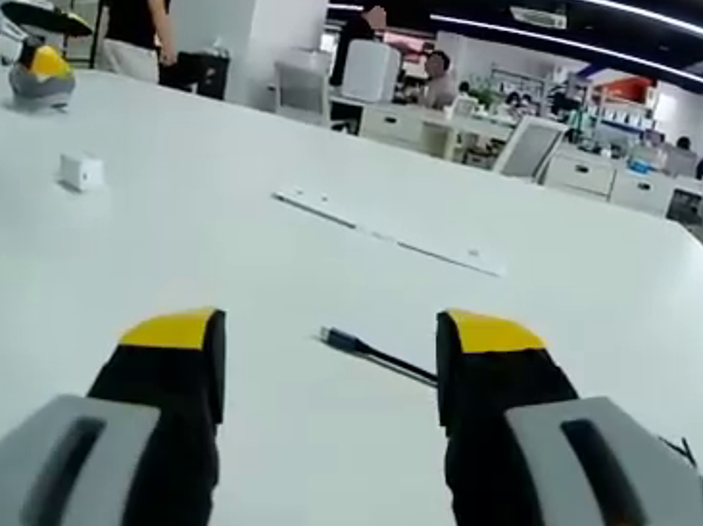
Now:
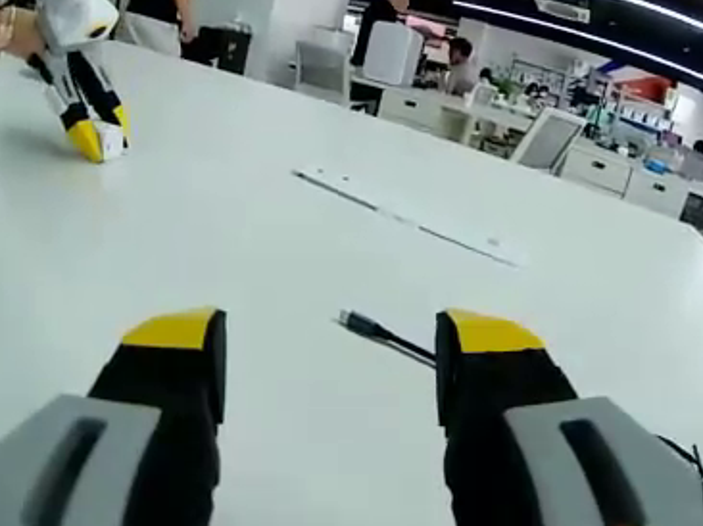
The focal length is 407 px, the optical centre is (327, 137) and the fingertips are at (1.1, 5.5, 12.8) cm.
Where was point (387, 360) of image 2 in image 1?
[370, 374]
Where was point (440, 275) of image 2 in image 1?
[420, 288]
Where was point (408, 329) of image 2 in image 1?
[388, 343]
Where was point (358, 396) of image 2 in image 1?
[341, 410]
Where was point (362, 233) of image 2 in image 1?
[340, 251]
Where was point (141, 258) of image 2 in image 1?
[123, 281]
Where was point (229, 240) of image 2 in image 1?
[210, 262]
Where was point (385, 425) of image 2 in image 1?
[370, 437]
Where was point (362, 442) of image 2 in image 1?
[347, 454]
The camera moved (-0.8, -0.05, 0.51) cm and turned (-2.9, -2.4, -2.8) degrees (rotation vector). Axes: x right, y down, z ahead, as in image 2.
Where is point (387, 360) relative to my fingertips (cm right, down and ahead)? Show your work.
Same point in image 1: (370, 374)
Lens distortion: too large to triangulate
Estimated depth ≈ 21.9 cm
Right of the camera ≈ 3.7 cm
Down from the camera ≈ 13.6 cm
Offset = (right, down, depth) − fingertips = (3.7, 13.6, 21.9) − (1.1, 5.5, 12.8) = (2.6, 8.1, 9.1) cm
Between the fingers? no
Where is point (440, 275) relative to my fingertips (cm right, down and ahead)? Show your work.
Same point in image 1: (420, 288)
Lens distortion: small
With the camera's turn undone = (420, 288) rotated by (2.9, 2.4, 2.8) degrees = (429, 271)
Shift in x = 429 − 440 = -11 px
Pixels from centre = 429 − 327 = 102 px
Depth = (focal length × move right − pixels from centre × move ahead) ÷ shift = (407 × (-0.8) − 102 × 0.51) ÷ (-11) = (-325.6 − 52.02) ÷ (-11) = -377.62 ÷ (-11) = 34.3 cm
Right of the camera ≈ 10.3 cm
Down from the camera ≈ 12.5 cm
Offset = (right, down, depth) − fingertips = (10.3, 12.5, 34.3) − (1.1, 5.5, 12.8) = (9.2, 7.0, 21.5) cm
Between the fingers? no
